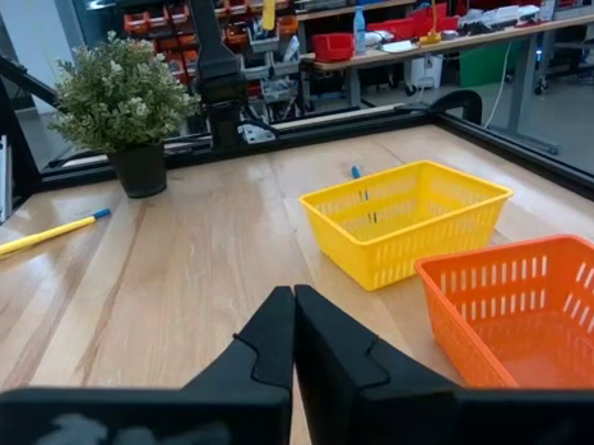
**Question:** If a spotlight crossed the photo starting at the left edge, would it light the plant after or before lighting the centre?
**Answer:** before

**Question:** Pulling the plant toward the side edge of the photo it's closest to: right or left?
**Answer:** left

